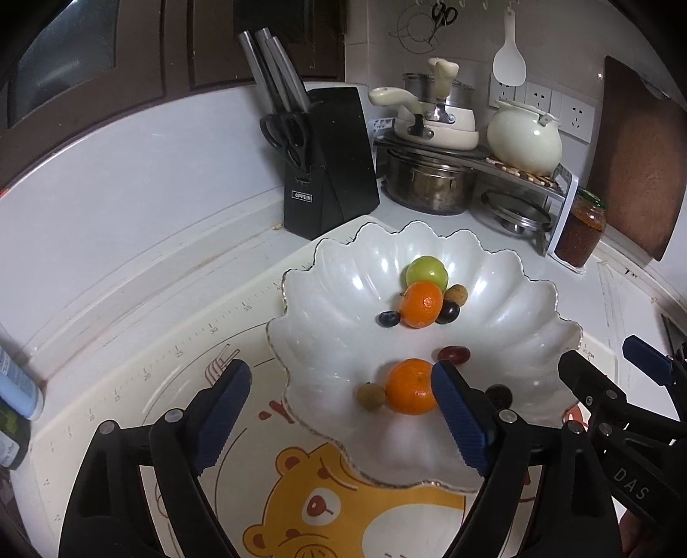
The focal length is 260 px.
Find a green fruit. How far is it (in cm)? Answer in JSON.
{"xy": [426, 271], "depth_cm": 26.9}
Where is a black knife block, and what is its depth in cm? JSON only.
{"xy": [330, 163], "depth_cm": 33.2}
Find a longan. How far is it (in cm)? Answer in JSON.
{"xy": [371, 395], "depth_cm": 19.3}
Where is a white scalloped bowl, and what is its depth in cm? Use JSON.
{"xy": [339, 301], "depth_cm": 27.4}
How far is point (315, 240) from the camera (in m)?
0.387
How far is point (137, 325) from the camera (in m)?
0.275
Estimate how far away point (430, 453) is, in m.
0.167
